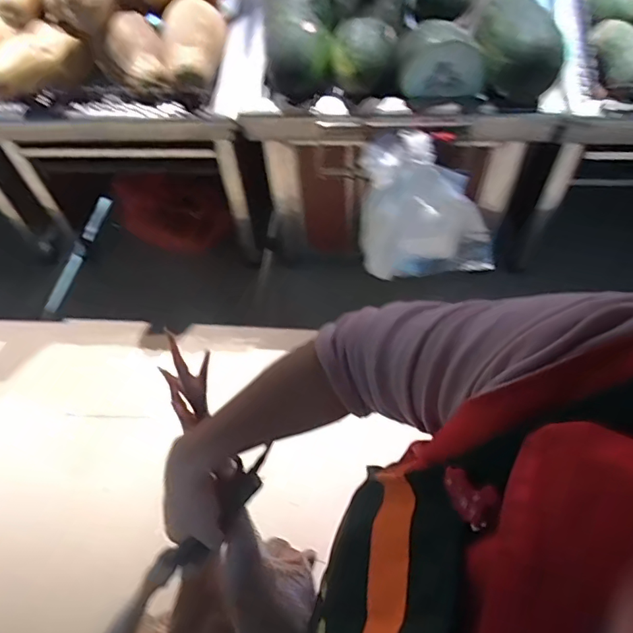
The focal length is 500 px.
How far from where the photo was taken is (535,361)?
0.852 feet

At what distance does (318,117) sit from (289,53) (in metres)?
0.205

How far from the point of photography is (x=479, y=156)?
1469 millimetres

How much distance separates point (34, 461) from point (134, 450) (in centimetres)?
33.8

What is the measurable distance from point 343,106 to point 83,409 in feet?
4.391

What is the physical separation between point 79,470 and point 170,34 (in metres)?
1.449

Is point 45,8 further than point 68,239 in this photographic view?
No

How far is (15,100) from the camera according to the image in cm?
141.9

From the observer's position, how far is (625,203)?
1.381 metres

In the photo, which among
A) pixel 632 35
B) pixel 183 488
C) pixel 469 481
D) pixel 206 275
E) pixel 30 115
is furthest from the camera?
pixel 206 275

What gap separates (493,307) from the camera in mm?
341

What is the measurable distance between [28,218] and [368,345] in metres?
1.905

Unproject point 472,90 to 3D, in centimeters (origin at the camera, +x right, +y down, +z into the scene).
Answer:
(38.1, -55.4, 122.0)

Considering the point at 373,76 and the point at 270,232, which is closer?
the point at 373,76

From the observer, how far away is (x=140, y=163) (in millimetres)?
1662

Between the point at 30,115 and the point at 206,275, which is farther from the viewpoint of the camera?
the point at 206,275

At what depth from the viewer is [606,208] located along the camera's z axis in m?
1.433

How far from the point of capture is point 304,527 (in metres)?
1.385

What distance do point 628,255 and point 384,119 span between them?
3.094 feet

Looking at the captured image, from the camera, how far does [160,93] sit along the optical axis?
1.337 meters

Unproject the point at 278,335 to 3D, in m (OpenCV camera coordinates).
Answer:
(-0.135, 0.069, 1.774)

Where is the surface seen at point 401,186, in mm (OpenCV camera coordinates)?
(228, -350, 1340)

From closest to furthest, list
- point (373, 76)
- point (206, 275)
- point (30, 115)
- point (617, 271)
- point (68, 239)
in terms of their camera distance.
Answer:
1. point (373, 76)
2. point (30, 115)
3. point (617, 271)
4. point (68, 239)
5. point (206, 275)
